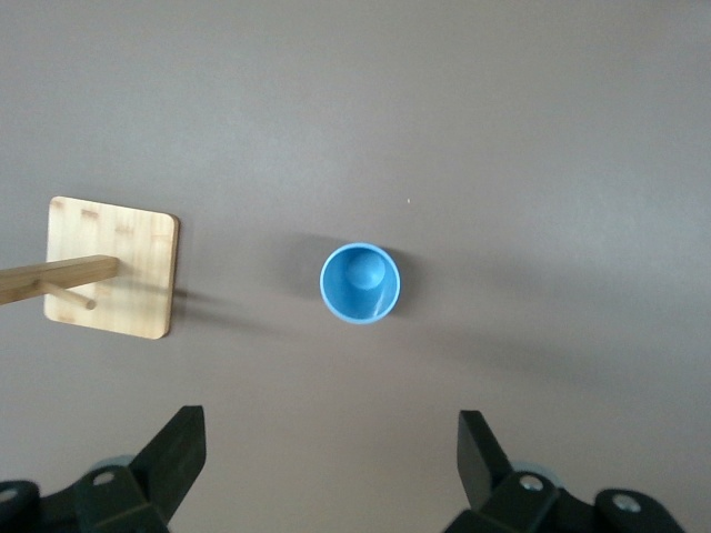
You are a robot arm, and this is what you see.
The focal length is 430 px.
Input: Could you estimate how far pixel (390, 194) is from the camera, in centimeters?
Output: Estimated at 51.1 centimeters.
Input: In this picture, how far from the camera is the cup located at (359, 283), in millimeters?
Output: It's 525 millimeters away.
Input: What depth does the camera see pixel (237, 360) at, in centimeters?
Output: About 55.1 centimeters.
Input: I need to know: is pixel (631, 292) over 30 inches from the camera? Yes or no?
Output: no
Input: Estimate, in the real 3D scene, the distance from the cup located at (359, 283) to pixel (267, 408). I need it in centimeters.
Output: That's roughly 20.4 centimeters.
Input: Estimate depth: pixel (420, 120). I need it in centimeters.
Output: The depth is 49.8 centimeters.
